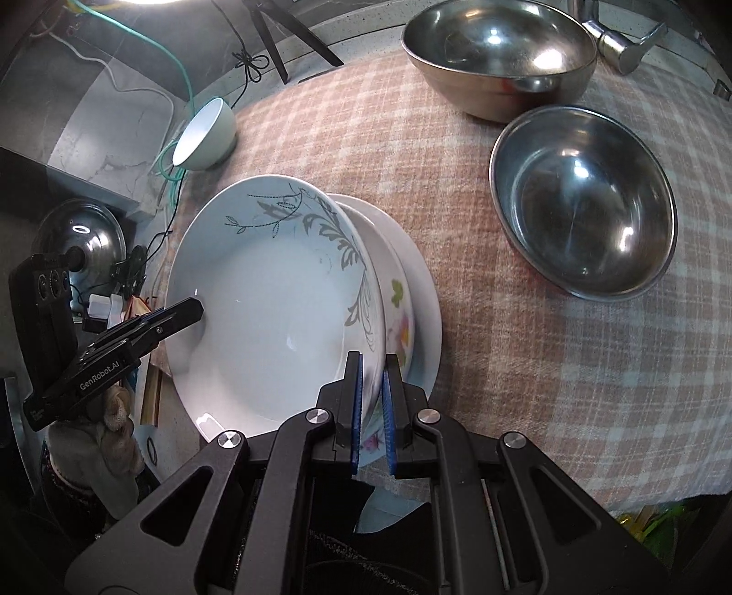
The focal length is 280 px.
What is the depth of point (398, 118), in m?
0.215
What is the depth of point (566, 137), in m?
0.116
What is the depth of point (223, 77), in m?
0.422
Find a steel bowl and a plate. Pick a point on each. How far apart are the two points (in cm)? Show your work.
Steel bowl: at (583, 199), depth ≈ 12.7 cm
Plate: at (390, 273), depth ≈ 14.3 cm
Offset in the image plane ≈ 12.8 cm
Depth offset = 14.3 - 12.7 = 1.6 cm
Straight-line distance = √(offset in the image plane² + depth offset²) = √(12.8² + 1.6²) = 12.9 cm
